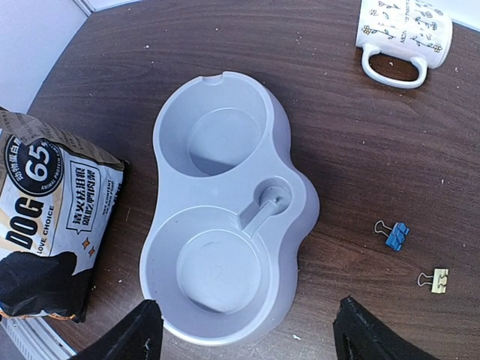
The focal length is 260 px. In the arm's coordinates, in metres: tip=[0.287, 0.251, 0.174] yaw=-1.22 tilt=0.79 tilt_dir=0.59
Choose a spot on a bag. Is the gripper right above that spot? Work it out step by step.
Bag: at (61, 183)
Going straight down, the gripper lands at: (279, 290)
Offset right in the picture ≈ -0.196 m
Offset up in the picture ≈ 0.088 m
Picture right, in the arm's axes = (cos(yaw), sin(yaw)) = (cos(-1.22), sin(-1.22)) = (0.344, -0.939)
Picture up, in the arm's axes = (-sin(yaw), cos(yaw)) = (0.939, 0.344)
Move = offset right · picture right + offset up · picture up = -0.196 · (0.344, -0.939) + 0.088 · (0.939, 0.344) = (0.015, 0.214) m
New position = tip + move = (0.287, 0.251) + (0.015, 0.214) = (0.302, 0.465) m
Distance to move = √(0.015² + 0.214²) = 0.215 m
Lined up (within 0.02 m)? 0.215 ≥ 0.02, so no
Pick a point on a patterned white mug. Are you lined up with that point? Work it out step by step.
Patterned white mug: at (409, 30)
Going straight down, the gripper lands at: (279, 290)
Offset right in the picture ≈ 0.178 m
Offset up in the picture ≈ 0.253 m
Picture right, in the arm's axes = (cos(yaw), sin(yaw)) = (cos(-1.22), sin(-1.22)) = (0.344, -0.939)
Picture up, in the arm's axes = (-sin(yaw), cos(yaw)) = (0.939, 0.344)
Move = offset right · picture right + offset up · picture up = 0.178 · (0.344, -0.939) + 0.253 · (0.939, 0.344) = (0.299, -0.080) m
New position = tip + move = (0.287, 0.251) + (0.299, -0.080) = (0.586, 0.171) m
Distance to move = √(0.299² + (-0.080)²) = 0.310 m
Lined up (within 0.02 m)? 0.310 ≥ 0.02, so no
